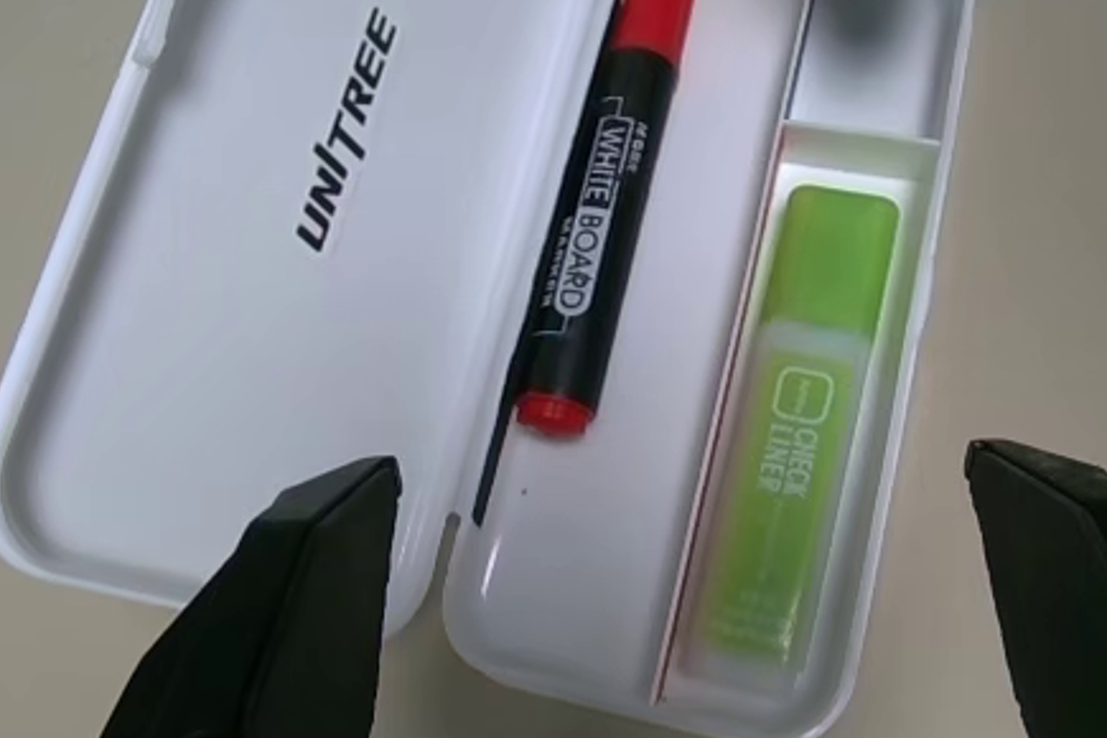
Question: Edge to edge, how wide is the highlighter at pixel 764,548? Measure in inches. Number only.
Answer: 1.0

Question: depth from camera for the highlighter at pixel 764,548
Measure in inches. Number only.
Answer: 8.1

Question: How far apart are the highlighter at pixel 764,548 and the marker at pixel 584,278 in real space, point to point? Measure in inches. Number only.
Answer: 2.8

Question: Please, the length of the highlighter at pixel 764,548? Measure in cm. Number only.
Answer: 11.2

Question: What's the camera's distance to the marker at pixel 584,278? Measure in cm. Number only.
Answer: 22.3

